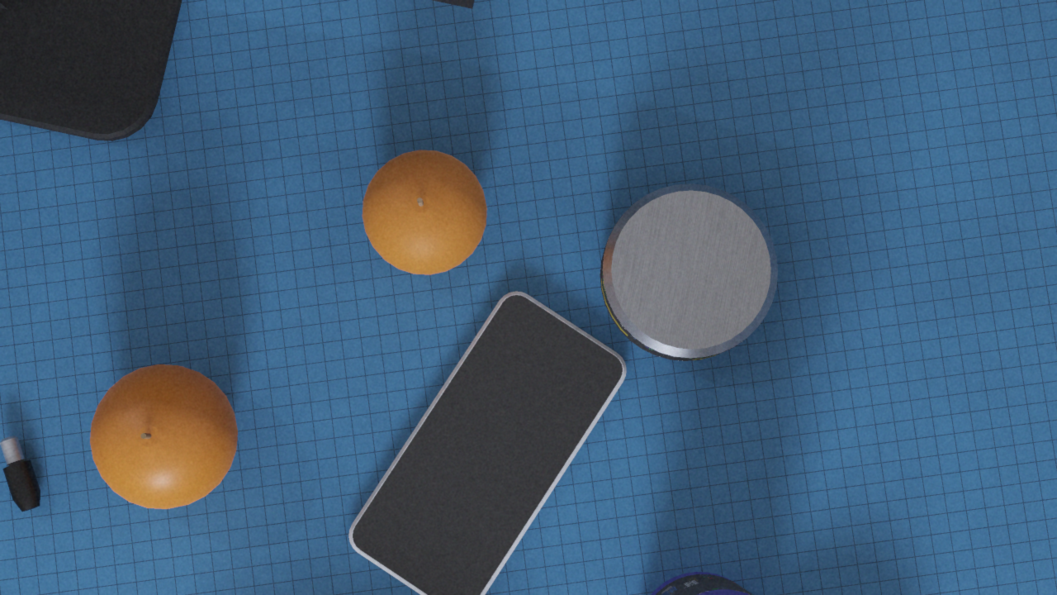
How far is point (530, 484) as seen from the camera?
0.781 m

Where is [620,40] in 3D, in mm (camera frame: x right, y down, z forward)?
(47, -132, 810)

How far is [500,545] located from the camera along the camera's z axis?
77.8 cm

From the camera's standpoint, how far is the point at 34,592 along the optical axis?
0.784 metres

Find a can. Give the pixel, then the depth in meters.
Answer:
(689, 272), 0.764 meters

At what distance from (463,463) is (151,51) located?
0.853ft

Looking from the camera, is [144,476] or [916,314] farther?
[916,314]

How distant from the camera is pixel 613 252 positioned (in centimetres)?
76.5

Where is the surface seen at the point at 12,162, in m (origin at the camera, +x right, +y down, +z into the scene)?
(-0.262, -0.068, 0.804)

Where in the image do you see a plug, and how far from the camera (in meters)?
(20, 475), 0.776 meters

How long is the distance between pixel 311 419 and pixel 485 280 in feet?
0.366

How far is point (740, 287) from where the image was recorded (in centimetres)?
76.3

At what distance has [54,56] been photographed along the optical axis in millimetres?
799

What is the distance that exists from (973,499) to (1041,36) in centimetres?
23.8

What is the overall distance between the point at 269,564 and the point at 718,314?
0.832ft

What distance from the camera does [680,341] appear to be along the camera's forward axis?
2.495 ft

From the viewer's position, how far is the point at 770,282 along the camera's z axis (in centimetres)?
76.4

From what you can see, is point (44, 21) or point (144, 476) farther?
point (44, 21)
